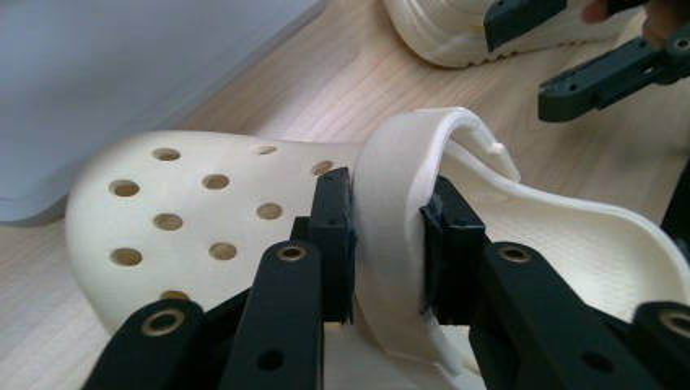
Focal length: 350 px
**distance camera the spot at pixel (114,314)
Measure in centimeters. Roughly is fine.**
Approximately 11 centimeters.

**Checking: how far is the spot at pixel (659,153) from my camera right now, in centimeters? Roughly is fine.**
Looks like 30 centimeters.

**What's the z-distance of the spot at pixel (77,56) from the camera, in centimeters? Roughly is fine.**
I'd say 19 centimeters.

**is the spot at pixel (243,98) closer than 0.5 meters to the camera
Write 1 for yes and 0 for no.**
1

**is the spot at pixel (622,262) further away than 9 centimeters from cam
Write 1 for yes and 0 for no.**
1

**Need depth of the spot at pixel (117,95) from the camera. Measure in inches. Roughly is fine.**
It's 7 inches away.

